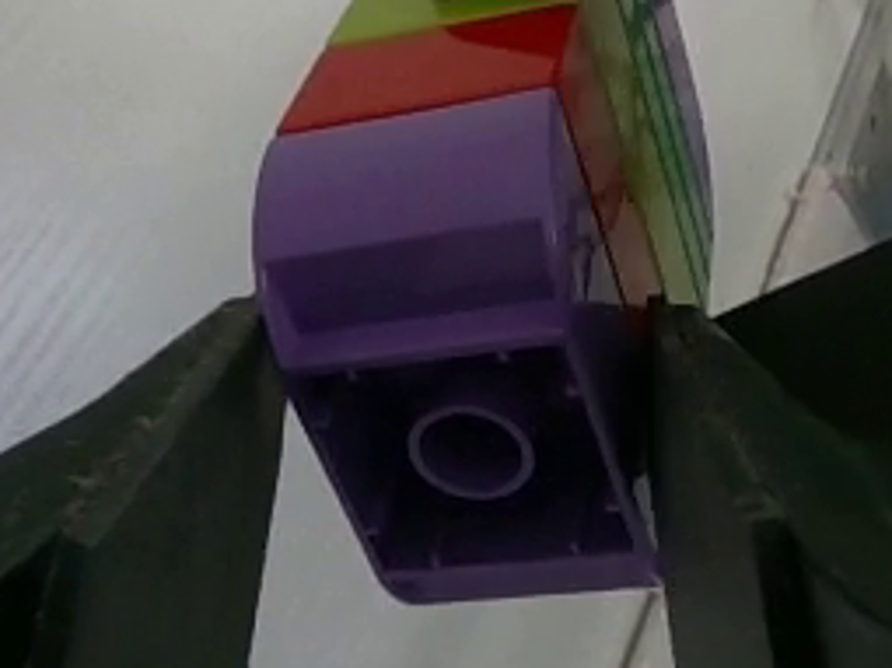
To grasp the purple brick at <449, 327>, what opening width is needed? Around 3.6 cm across.
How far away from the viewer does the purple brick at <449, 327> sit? Roughly 13.3 cm from the viewpoint.
